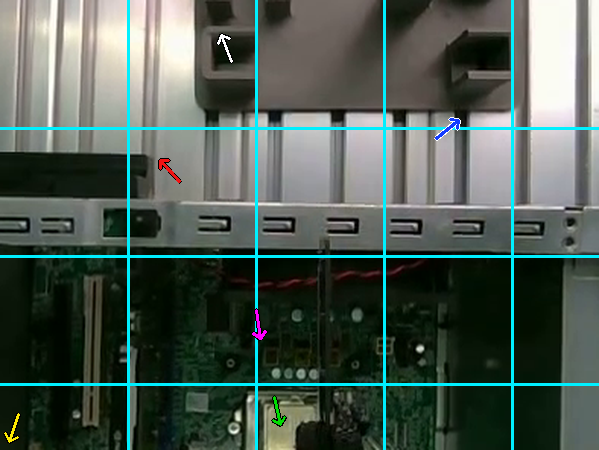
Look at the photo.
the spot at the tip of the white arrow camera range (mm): 334
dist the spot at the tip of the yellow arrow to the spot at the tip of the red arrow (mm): 179
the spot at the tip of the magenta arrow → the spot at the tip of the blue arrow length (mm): 185
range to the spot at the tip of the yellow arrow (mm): 325
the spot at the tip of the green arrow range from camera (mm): 358
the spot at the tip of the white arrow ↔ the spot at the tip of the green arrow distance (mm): 228
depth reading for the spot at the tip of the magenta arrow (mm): 363
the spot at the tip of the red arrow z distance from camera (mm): 373
